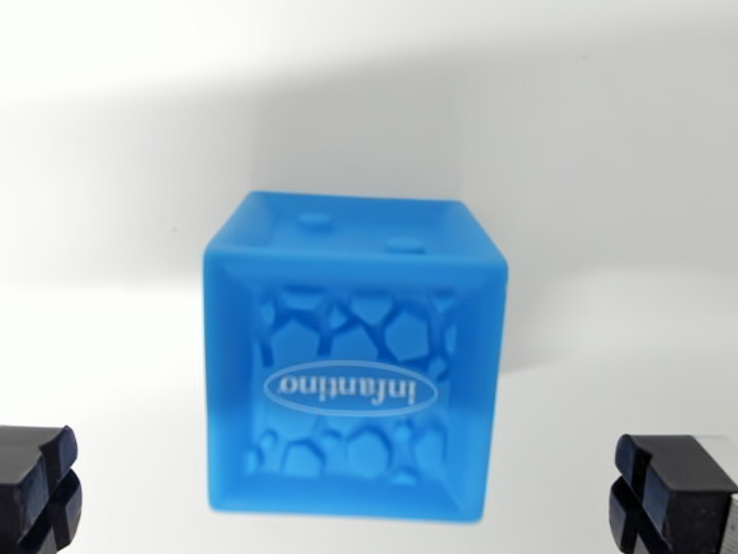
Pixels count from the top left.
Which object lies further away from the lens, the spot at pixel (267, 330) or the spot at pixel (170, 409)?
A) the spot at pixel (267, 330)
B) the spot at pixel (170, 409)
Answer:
B
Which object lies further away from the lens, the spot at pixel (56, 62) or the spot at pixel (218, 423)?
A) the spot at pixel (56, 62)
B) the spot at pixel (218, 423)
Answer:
A
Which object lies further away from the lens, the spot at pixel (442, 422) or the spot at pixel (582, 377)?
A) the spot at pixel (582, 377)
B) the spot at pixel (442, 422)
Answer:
A
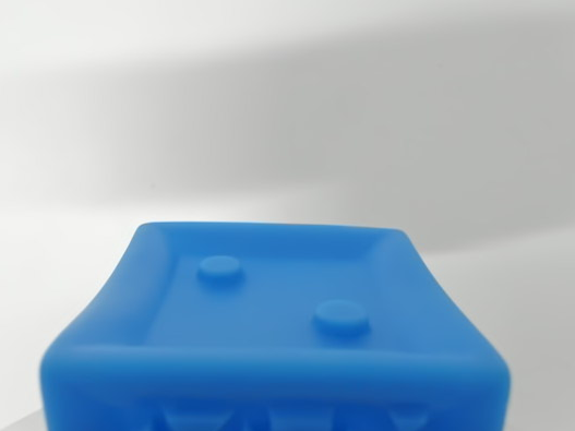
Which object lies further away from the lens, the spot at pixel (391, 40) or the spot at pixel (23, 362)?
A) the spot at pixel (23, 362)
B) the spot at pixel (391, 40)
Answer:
A
